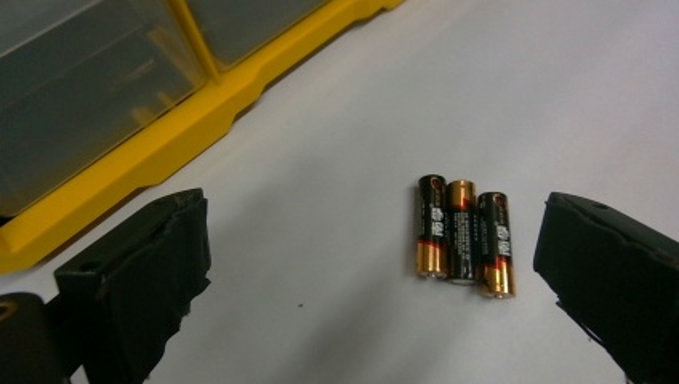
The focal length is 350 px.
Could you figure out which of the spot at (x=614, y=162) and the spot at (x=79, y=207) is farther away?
spot at (x=614, y=162)
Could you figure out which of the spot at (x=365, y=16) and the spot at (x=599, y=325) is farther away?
spot at (x=365, y=16)
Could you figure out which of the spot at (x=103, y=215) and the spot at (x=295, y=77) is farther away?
spot at (x=295, y=77)
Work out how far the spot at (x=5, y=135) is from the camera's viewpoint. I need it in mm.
131
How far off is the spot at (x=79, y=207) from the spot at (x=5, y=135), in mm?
42
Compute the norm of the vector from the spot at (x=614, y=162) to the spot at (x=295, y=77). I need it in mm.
188
